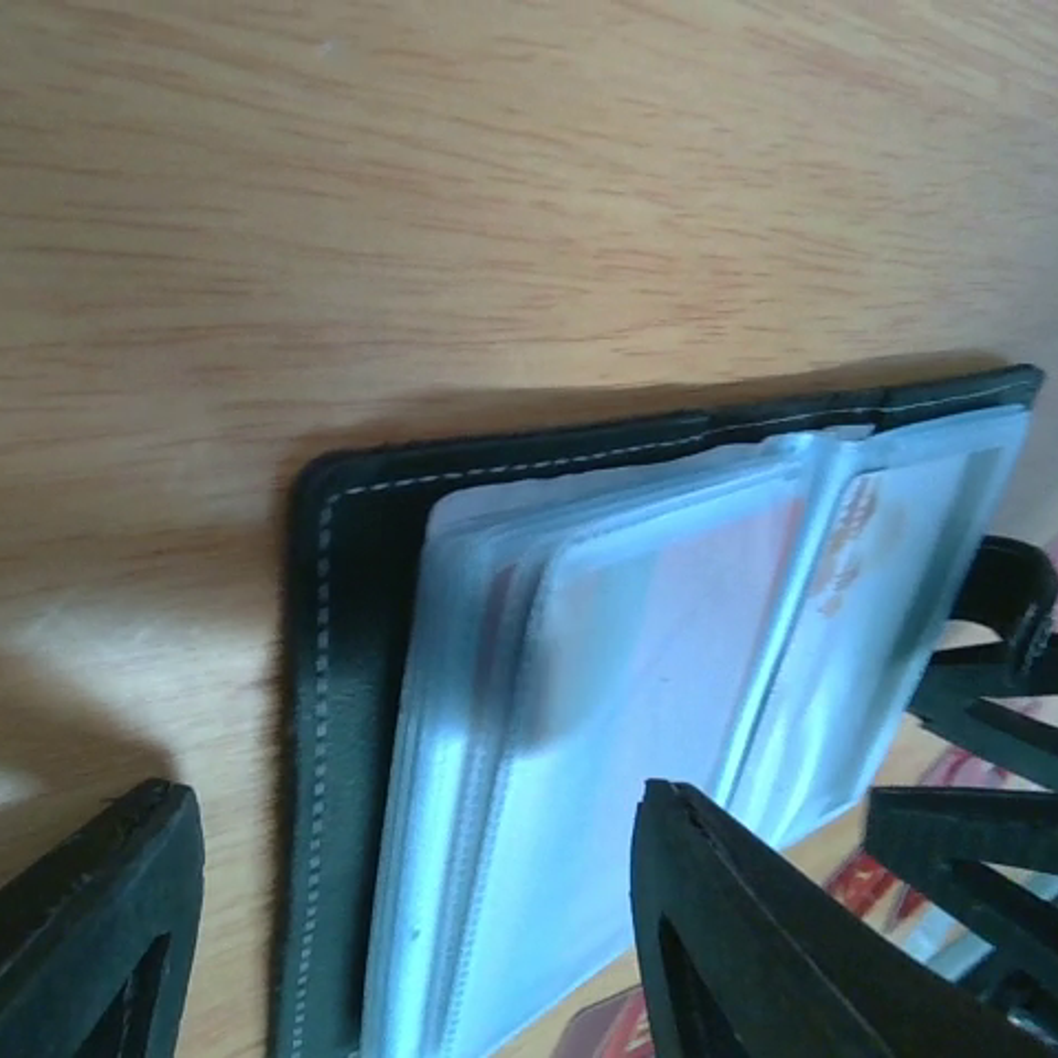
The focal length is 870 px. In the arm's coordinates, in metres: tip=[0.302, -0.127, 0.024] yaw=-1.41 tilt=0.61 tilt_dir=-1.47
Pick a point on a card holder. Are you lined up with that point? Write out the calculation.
Card holder: at (360, 508)
Spot straight below the gripper: (384, 792)
Offset right in the picture ≈ 0.000 m
Offset up in the picture ≈ 0.036 m
Picture right, in the arm's axes = (cos(yaw), sin(yaw)) = (cos(-1.41), sin(-1.41)) = (0.160, -0.987)
Picture up, in the arm's axes = (-sin(yaw), cos(yaw)) = (0.987, 0.160)
Move = offset right × picture right + offset up × picture up = 0.000 × (0.160, -0.987) + 0.036 × (0.987, 0.160) = (0.036, 0.006) m
Goal = tip + move = (0.302, -0.127) + (0.036, 0.006) = (0.338, -0.121) m
Length of the move = √(0.036² + 0.006²) = 0.036 m
Lined up (within 0.02 m)? 0.036 ≥ 0.02, so no
